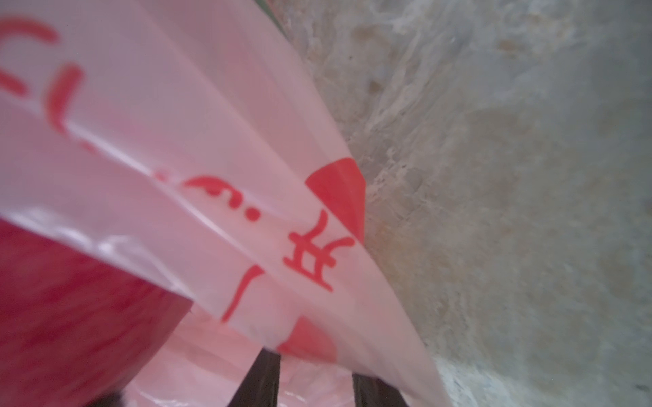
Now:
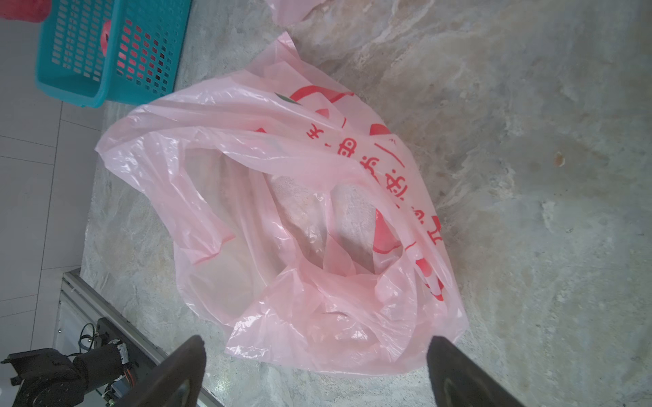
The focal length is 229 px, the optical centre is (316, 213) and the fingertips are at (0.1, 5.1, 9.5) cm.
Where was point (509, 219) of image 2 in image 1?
[564, 120]
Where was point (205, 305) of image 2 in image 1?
out of view
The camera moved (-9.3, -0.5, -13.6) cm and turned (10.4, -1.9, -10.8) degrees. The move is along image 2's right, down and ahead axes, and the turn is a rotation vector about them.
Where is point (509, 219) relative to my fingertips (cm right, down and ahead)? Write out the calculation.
In image 1: (564, 120)
Lens distortion: small
Without the rotation = (564, 120) rotated by (-10.4, 1.9, 10.8) degrees = (581, 210)
Parallax in x = 581 - 509 = 72 px
Pixels from centre = 581 - 316 = 265 px
Depth = (focal length · move right - pixels from centre · move ahead) / parallax = (229 · (-9.3) - 265 · (-13.6)) / 72 = (-2129.7 - (-3604)) / 72 = 1474.3 / 72 = 20.5 cm
Right of the camera = (x - centre x) · depth / focal length = (509 - 316) · 20.5 / 229 = 17.3 cm
Down from the camera = (y - centre y) · depth / focal length = (219 - 213) · 20.5 / 229 = 0.5 cm
From the fingertips = (right, down, depth) - fingertips = (17.3, 0.5, 20.5) - (0.1, 5.1, 9.5) = (17.2, -4.6, 11.0) cm
Between the fingers? no
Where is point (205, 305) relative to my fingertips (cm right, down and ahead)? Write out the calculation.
In image 1: out of view, so can't triangulate
Estimated depth ≈ 24.6 cm
Right of the camera ≈ -11.9 cm
Down from the camera ≈ 9.2 cm
From the fingertips = (right, down, depth) - fingertips = (-11.9, 9.2, 24.6) - (0.1, 5.1, 9.5) = (-12.0, 4.1, 15.1) cm
Between the fingers? no
